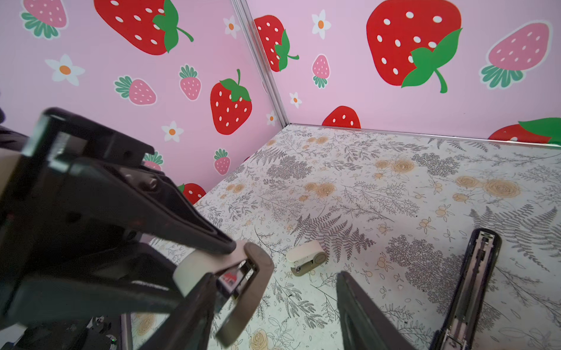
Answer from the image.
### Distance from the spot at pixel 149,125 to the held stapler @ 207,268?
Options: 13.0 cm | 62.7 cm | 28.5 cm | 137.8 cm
62.7 cm

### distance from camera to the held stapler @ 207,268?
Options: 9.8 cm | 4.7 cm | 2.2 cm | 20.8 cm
9.8 cm

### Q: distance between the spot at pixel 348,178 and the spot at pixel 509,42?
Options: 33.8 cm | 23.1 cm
33.8 cm

